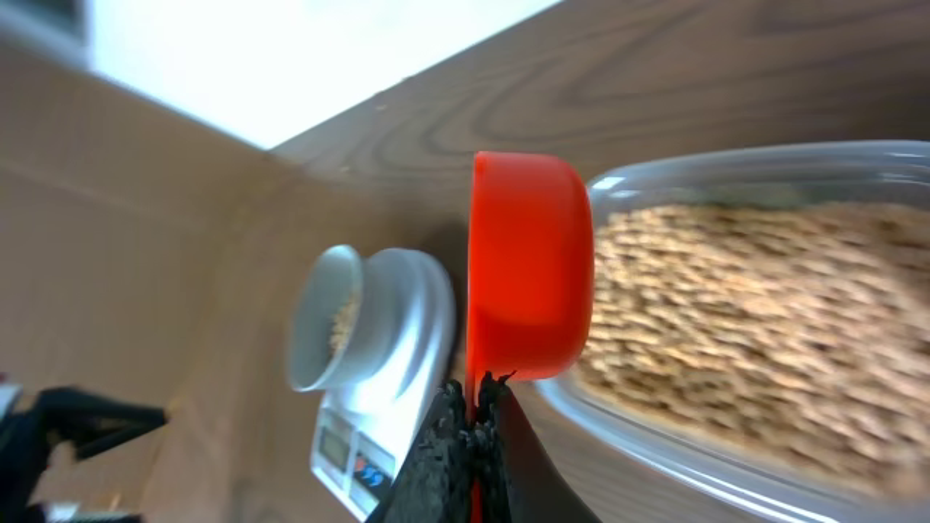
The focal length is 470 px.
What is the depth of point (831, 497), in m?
0.132
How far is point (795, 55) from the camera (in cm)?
24.5
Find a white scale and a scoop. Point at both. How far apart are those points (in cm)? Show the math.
White scale: pixel (372, 411), depth ~ 38.0 cm
Scoop: pixel (531, 237), depth ~ 10.0 cm
Difference across the image ~ 15.4 cm
Depth difference = 38.0 - 10.0 = 28.0 cm
Distance = sqrt(difference across the image**2 + depth difference**2) = sqrt(15.4**2 + 28.0**2) = 32.0 cm
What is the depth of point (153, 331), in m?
0.974
